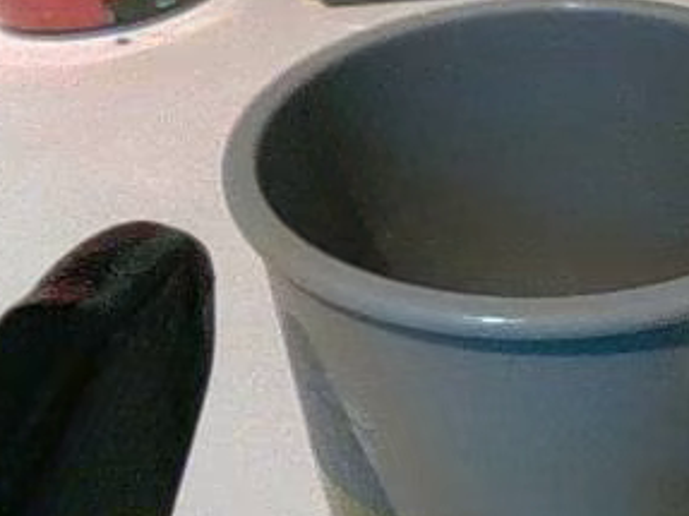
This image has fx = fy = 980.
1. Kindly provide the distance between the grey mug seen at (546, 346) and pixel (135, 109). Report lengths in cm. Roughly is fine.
25 cm or so.
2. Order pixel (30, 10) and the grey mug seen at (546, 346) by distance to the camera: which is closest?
The nearer one is the grey mug seen at (546, 346).
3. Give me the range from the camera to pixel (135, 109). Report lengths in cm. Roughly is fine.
About 33 cm from the camera.
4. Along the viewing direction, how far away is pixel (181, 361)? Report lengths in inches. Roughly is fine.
4 in.
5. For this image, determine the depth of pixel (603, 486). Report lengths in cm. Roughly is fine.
Roughly 11 cm from the viewpoint.
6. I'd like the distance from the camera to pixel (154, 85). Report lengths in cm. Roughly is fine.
I'd estimate 34 cm.
